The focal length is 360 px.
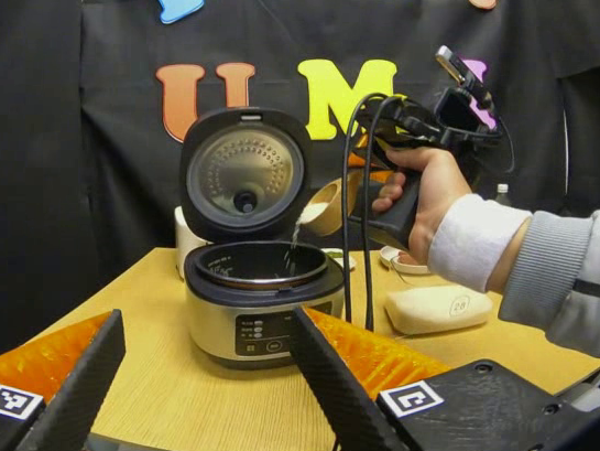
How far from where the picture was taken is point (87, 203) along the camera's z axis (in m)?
0.987

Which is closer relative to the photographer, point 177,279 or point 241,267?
point 241,267

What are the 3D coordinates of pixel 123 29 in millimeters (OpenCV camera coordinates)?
(-544, -709, 855)

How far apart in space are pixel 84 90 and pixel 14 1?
419 millimetres

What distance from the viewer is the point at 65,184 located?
88.1 centimetres

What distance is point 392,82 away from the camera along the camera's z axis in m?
1.016

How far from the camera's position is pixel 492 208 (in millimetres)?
300

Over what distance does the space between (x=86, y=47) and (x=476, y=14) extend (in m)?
1.392

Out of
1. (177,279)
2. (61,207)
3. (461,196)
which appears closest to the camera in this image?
(461,196)

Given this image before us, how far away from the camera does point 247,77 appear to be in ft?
3.151

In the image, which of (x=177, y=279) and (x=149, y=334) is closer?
(x=149, y=334)

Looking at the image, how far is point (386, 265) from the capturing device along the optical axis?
864 mm

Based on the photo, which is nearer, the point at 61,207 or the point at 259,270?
the point at 259,270

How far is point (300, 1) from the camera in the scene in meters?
0.912

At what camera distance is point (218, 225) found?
1.859ft

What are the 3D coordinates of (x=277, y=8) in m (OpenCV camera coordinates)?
(-0.032, -0.764, 0.911)

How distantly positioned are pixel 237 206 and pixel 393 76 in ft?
2.524

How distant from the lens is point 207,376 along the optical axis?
421mm

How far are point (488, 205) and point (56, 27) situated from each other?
1178mm

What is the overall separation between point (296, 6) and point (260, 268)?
0.926 metres

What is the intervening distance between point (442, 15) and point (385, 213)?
3.371ft

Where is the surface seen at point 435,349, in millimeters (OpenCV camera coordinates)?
(217, 221, 487)

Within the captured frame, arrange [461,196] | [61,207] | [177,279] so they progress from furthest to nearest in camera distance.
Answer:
[61,207] → [177,279] → [461,196]
